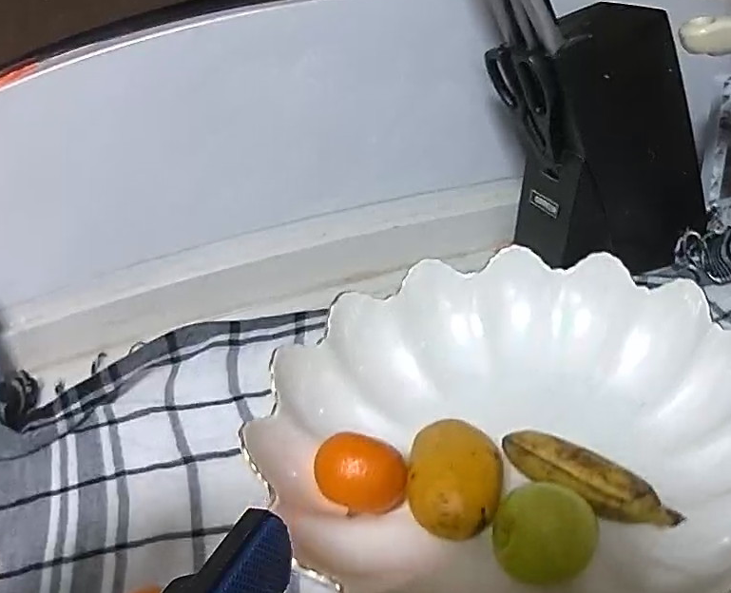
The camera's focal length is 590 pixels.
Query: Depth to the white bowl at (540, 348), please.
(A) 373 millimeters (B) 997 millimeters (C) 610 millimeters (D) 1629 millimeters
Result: (A)
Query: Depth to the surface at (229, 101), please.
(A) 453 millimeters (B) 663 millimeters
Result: (A)
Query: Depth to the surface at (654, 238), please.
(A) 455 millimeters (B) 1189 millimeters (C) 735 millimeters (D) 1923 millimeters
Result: (A)
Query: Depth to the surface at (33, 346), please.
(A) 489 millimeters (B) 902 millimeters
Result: (A)
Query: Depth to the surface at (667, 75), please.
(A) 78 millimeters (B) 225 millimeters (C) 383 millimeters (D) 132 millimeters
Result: (C)
